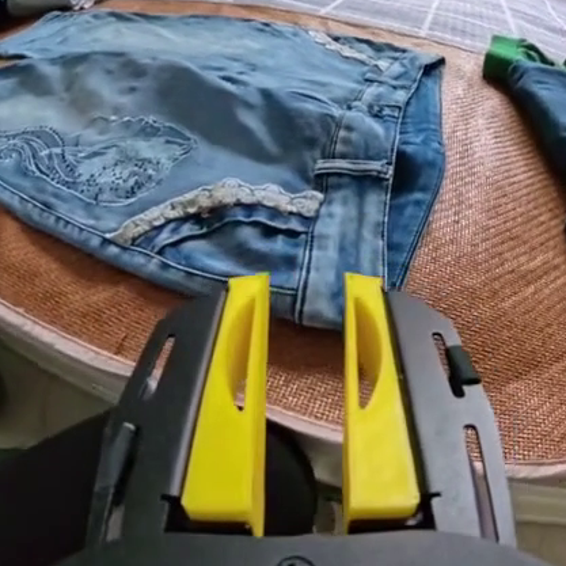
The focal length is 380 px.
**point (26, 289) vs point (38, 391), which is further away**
Point (38, 391).

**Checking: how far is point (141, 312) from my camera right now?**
Around 11.0 inches.

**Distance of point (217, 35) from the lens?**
Around 22.3 inches.

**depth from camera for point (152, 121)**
Around 15.3 inches.

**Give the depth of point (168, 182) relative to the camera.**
Around 13.3 inches.

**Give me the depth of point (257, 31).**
Around 22.5 inches.

